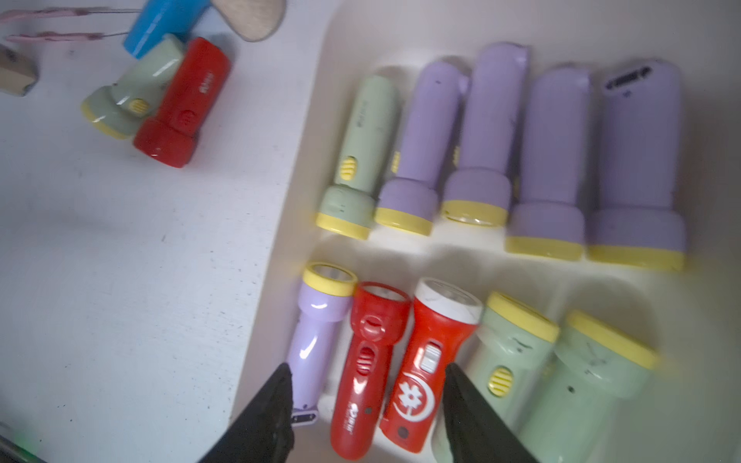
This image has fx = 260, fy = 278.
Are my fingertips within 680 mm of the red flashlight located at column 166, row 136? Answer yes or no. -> Yes
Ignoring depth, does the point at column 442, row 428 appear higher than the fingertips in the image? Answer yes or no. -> No
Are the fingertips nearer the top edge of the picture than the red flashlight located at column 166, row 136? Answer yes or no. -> No
